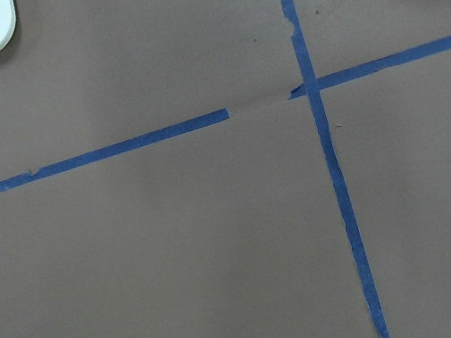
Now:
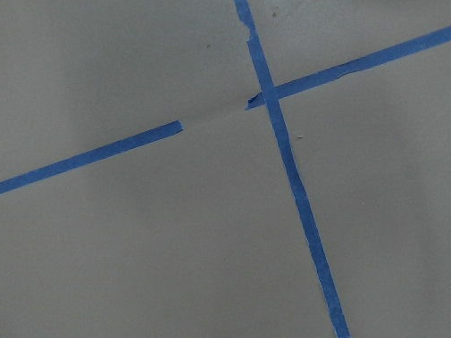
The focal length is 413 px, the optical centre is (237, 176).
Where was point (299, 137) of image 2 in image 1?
[338, 126]
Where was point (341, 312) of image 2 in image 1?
[374, 288]
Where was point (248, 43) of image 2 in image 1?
[292, 38]
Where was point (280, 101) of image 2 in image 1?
[321, 92]
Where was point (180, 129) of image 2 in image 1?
[227, 117]
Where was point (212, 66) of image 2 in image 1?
[258, 59]
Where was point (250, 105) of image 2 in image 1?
[293, 95]
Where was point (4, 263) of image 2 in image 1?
[61, 237]
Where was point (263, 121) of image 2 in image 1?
[304, 110]
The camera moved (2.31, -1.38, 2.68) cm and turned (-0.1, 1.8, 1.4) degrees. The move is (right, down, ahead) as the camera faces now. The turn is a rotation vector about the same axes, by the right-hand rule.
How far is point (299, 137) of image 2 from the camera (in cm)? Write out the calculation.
Same point in image 1: (338, 126)
Lens distortion: small
With the camera's turn undone = (338, 126) rotated by (0.1, -1.8, -1.4) degrees = (323, 123)
Shift in x = 323 - 299 = 24 px
Pixels from centre = 323 - 237 = 86 px
Depth = (focal length * move right - pixels from centre * move ahead) / shift = (413 * 2.31 - 86 * 2.68) / 24 = (954.03 - 230.48) / 24 = 723.55 / 24 = 30.1 cm
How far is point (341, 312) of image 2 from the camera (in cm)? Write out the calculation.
Same point in image 1: (374, 288)
Lens distortion: small
With the camera's turn undone = (374, 288) rotated by (0.1, -1.8, -1.4) degrees = (362, 283)
Shift in y = 283 - 312 = -29 px
Pixels from centre = 283 - 176 = 107 px
Depth = (focal length * move down - pixels from centre * move ahead) / shift = (413 * (-1.38) - 107 * 2.68) / (-29) = (-569.94 - 286.76) / (-29) = -856.7 / (-29) = 29.5 cm
